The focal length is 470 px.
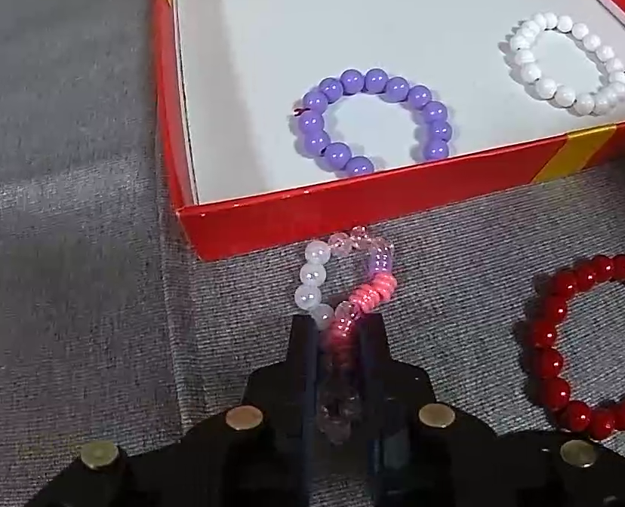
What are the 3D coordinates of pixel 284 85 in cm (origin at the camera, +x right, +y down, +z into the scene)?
(-1.1, -6.6, 17.5)

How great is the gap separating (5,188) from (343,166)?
13.3cm

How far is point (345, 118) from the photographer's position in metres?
0.167

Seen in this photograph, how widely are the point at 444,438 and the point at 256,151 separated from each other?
0.387 feet

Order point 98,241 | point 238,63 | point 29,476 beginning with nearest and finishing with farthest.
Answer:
1. point 29,476
2. point 98,241
3. point 238,63

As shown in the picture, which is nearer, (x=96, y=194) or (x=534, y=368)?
(x=534, y=368)

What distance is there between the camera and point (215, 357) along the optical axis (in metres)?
0.128

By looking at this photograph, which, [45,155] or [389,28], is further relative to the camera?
[389,28]

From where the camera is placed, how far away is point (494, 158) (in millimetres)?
130

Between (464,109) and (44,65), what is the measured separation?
200 millimetres

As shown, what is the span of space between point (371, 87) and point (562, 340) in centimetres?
11.5

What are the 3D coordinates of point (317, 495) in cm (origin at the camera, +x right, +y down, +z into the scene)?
(0.1, 6.3, 10.9)

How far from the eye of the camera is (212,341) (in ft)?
0.427

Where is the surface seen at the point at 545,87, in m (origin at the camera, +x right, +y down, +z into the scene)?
(0.098, -0.068, 0.168)

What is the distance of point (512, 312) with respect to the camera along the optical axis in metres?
0.133

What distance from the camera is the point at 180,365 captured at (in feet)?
0.414

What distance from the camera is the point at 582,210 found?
5.89 inches

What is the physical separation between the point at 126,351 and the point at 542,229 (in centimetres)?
14.0

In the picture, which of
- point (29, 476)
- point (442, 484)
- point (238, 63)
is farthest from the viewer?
point (238, 63)

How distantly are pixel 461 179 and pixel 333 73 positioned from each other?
0.247ft

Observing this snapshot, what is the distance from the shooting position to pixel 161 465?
0.074 metres

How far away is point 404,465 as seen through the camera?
75mm

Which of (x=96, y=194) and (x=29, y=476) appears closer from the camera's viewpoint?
(x=29, y=476)
